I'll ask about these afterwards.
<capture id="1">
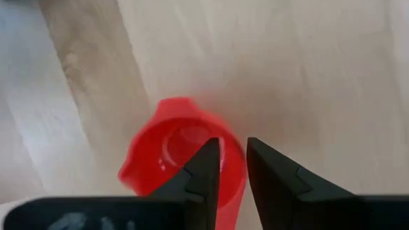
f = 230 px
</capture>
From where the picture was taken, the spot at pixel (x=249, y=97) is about 12.1 cm away.
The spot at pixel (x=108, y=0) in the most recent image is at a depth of 12.5 cm.
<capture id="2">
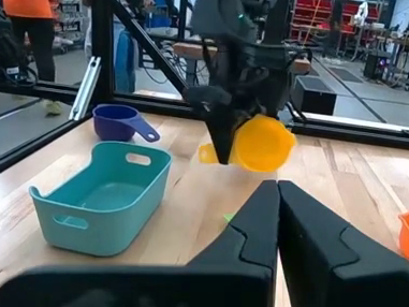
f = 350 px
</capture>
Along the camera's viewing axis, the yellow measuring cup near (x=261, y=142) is 48.4 cm out.
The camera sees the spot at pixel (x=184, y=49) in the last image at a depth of 196.2 cm.
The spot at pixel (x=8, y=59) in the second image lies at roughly 80.8 cm from the camera.
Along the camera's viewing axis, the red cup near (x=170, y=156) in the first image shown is 11.9 cm out.
